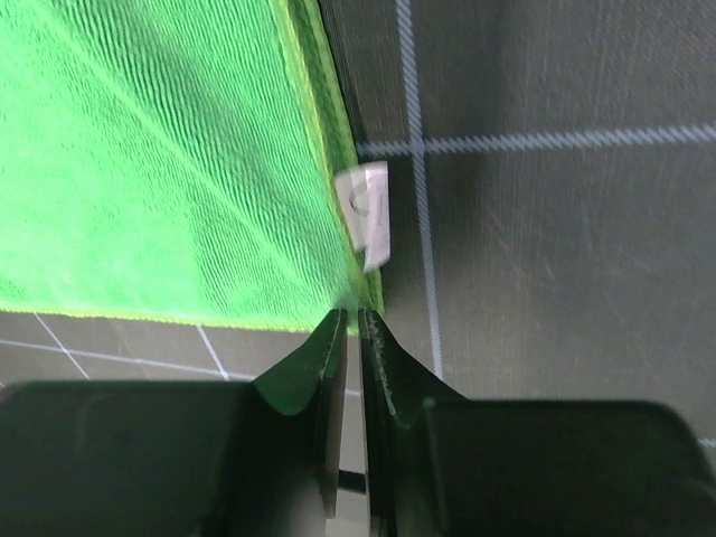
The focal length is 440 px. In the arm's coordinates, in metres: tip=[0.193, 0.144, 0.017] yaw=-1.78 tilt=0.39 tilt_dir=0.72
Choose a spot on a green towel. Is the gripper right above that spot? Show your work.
Green towel: at (175, 134)
Spot straight below the gripper: (351, 320)
Error right in the picture ≈ -0.052 m
Error up in the picture ≈ 0.060 m
Picture right, in the arm's axes = (cos(yaw), sin(yaw)) = (cos(-1.78), sin(-1.78)) = (-0.208, -0.978)
Picture up, in the arm's axes = (-sin(yaw), cos(yaw)) = (0.978, -0.208)
Move = error right × picture right + error up × picture up = -0.052 × (-0.208, -0.978) + 0.060 × (0.978, -0.208) = (0.069, 0.038) m
New position = tip + move = (0.193, 0.144) + (0.069, 0.038) = (0.262, 0.182) m
Distance to move = √(0.069² + 0.038²) = 0.079 m
Lined up (within 0.02 m)? 0.079 ≥ 0.02, so no
